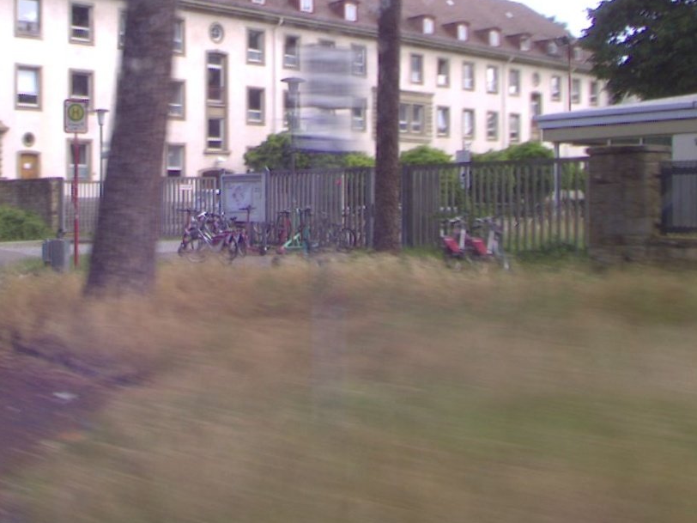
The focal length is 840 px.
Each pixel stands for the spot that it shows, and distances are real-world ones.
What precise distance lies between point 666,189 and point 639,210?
22.3 inches

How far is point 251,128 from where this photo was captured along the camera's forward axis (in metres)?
50.2

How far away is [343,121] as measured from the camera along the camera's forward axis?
4.29 meters

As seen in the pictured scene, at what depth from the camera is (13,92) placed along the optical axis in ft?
129

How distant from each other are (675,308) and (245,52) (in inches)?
1709

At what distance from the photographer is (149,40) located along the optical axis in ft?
30.6

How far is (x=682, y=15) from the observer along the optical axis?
112 ft

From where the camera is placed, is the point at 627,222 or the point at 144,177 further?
the point at 627,222

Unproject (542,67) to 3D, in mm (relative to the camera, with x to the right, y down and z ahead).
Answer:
(15637, -15427, 72001)

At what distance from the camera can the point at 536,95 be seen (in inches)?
2856

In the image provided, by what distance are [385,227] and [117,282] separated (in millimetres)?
10442

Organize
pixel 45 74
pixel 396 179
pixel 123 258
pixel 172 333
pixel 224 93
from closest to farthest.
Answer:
pixel 172 333
pixel 123 258
pixel 396 179
pixel 45 74
pixel 224 93

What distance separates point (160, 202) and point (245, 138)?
41.1 m

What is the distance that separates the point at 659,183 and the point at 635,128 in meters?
9.95

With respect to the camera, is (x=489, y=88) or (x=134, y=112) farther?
(x=489, y=88)

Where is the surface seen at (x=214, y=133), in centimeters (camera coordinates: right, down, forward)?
(-837, -759, 5136)

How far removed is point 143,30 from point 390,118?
9.32 metres

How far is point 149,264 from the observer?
9.31 metres

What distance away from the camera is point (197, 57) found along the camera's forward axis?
47152 mm

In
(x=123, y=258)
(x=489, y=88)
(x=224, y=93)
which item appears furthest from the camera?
(x=489, y=88)

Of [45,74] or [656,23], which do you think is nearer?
[656,23]

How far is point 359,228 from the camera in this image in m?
22.4

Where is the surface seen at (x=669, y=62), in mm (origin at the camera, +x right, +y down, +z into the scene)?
(12346, -7590, 35236)
